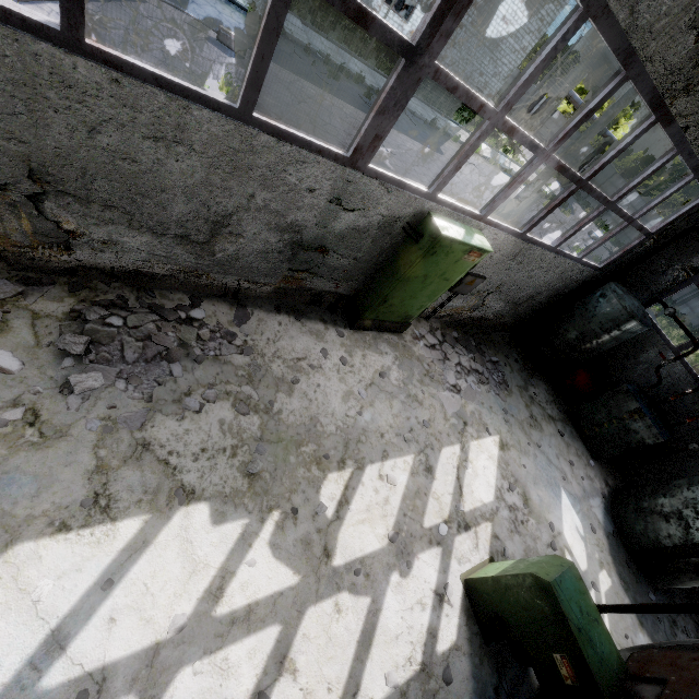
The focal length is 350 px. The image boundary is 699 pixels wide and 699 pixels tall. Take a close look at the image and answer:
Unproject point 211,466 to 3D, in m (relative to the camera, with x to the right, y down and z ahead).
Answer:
(-1.62, 1.38, 4.11)

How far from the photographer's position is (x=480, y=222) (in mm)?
5879

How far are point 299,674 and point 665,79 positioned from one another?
8166 mm

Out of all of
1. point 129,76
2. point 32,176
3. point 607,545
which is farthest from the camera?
point 607,545

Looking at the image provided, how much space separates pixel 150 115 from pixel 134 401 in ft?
9.63

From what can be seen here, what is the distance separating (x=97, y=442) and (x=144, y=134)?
10.1 ft

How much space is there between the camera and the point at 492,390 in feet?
27.0

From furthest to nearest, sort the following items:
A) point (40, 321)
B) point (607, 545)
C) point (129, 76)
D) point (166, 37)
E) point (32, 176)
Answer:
point (166, 37), point (607, 545), point (40, 321), point (32, 176), point (129, 76)

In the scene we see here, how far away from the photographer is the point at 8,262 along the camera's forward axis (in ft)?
13.0

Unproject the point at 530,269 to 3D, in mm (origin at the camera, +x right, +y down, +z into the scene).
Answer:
(4034, -1792, 7801)

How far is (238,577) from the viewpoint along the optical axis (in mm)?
3689

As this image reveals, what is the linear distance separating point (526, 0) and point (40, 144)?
34.1 metres

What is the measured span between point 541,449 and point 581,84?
184 feet

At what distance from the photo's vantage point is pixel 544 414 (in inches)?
354

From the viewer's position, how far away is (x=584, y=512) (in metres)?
7.66

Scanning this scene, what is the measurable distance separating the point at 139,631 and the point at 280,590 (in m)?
1.33

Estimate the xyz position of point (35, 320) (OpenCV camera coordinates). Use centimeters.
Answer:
(-353, -33, 393)

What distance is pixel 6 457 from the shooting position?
127 inches

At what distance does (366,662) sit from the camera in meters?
3.91

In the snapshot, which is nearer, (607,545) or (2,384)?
(2,384)

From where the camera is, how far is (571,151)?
1267 centimetres

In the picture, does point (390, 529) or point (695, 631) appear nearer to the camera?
point (390, 529)

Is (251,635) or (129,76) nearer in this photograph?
(129,76)
